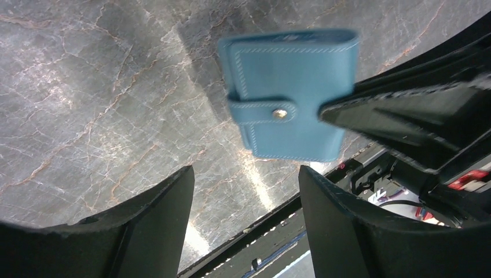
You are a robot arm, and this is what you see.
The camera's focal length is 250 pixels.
The axial distance from the jaws to the card holder at (289, 69) is 4.7 cm.
To grasp the card holder at (289, 69), the jaws have to slide right.
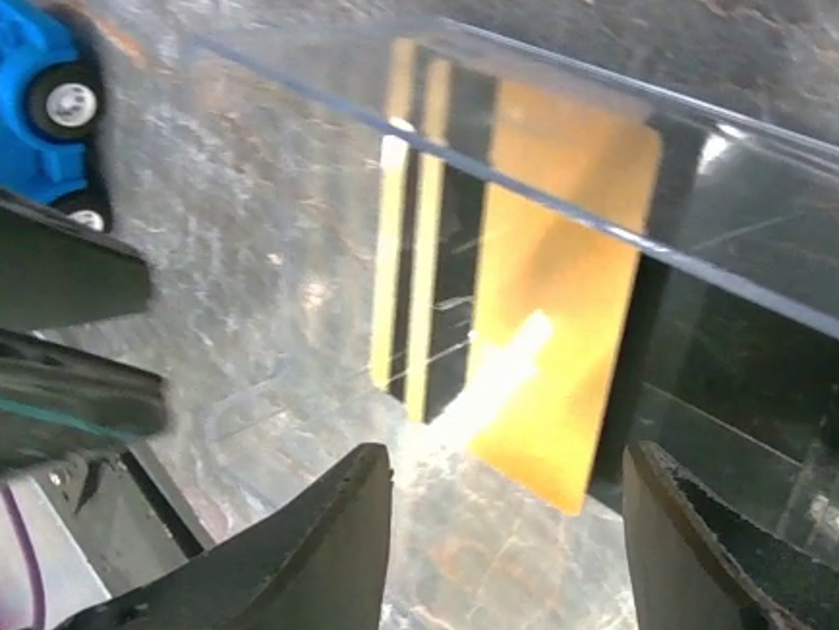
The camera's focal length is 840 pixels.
The axial distance from the jaws to the blue-and-orange toy car at (14, 126) is 15.4 cm.
To grasp the blue-and-orange toy car at (14, 126), the jaws have to slide left.
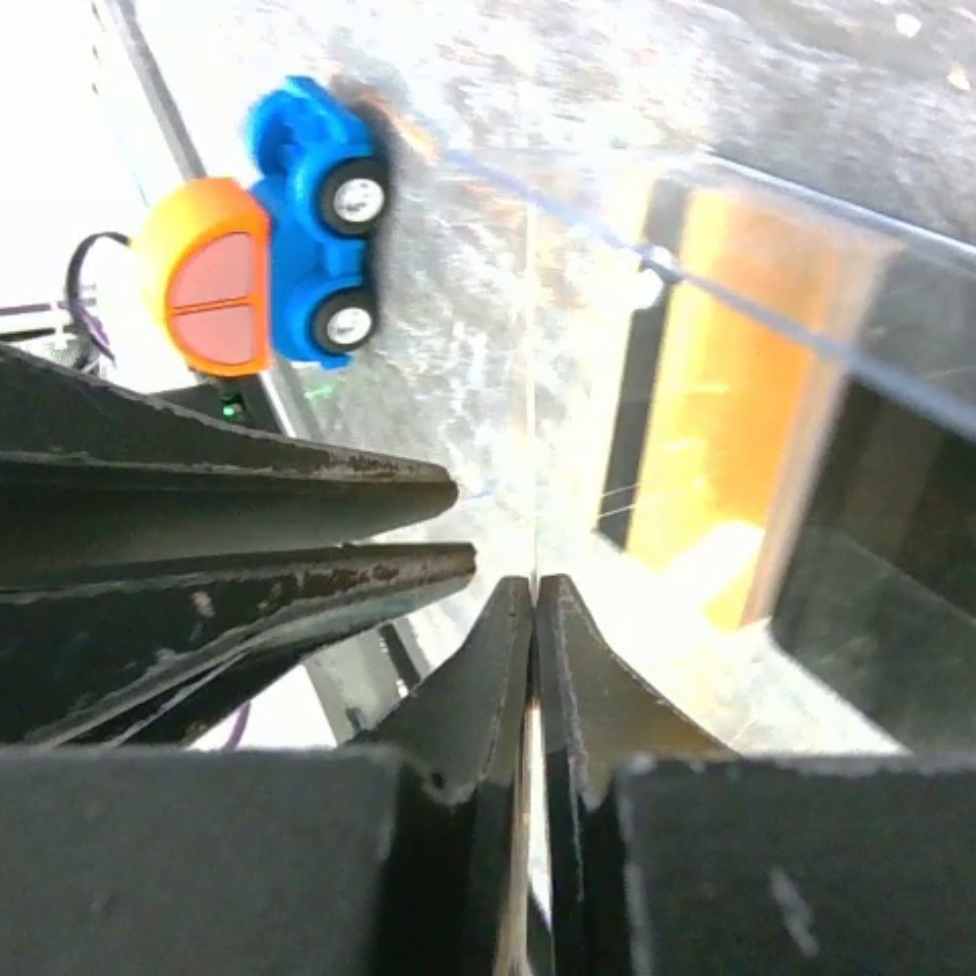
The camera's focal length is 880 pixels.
The axial distance from the jaws to the blue-and-orange toy car at (253, 255) is 17.1 cm.
To grasp the blue-and-orange toy car at (253, 255), the jaws have to slide left.
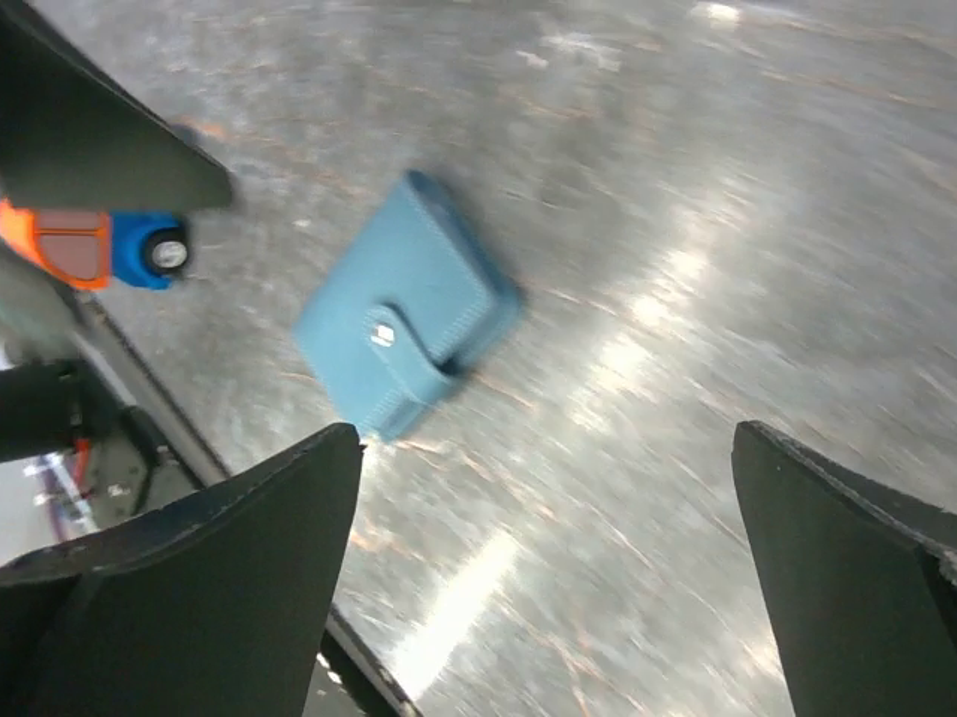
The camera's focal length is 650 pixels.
The axial distance from the jaws to the blue-and-orange toy car at (90, 247) is 18.7 cm.
To grasp the blue-and-orange toy car at (90, 247), the jaws have to slide left.
